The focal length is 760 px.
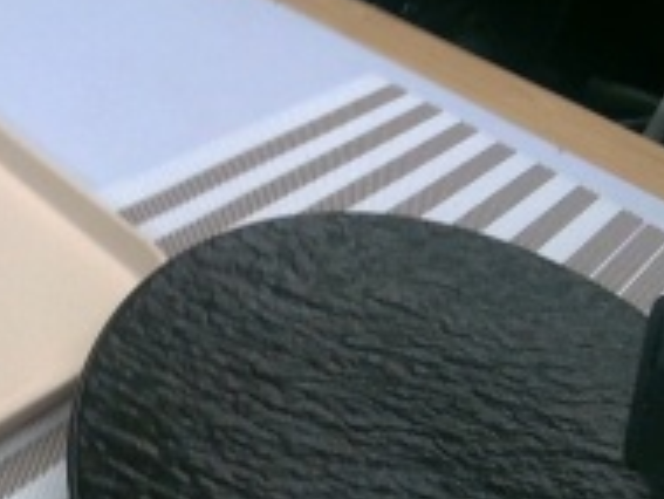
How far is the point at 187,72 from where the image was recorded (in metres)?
0.40

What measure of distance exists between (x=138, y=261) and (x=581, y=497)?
0.528 ft

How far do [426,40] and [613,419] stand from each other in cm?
32.1

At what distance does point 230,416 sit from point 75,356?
0.06 m

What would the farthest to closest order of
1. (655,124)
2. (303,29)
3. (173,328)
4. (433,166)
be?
1. (655,124)
2. (303,29)
3. (433,166)
4. (173,328)

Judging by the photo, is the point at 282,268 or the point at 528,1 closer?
the point at 282,268

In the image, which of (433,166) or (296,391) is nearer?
(296,391)

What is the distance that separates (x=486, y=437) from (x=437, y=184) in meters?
0.15

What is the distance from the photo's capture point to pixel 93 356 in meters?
0.21

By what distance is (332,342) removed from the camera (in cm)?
25.8

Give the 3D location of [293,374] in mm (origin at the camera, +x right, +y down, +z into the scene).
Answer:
(-13, 40, 244)

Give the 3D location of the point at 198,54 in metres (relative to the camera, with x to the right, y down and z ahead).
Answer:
(-0.075, -0.108, 0.420)

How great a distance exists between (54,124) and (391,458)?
0.22m

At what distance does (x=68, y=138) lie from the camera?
1.087 ft

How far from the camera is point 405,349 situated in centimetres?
26.4

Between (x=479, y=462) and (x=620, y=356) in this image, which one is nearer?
(x=479, y=462)

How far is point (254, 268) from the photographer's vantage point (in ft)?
0.87

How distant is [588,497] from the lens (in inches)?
9.24

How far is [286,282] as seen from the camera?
0.878 feet

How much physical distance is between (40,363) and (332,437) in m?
0.09

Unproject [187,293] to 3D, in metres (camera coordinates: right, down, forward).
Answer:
(-0.048, 0.014, 0.246)

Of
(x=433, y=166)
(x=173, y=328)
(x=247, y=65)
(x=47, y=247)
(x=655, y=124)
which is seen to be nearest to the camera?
(x=173, y=328)

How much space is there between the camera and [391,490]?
0.22 m
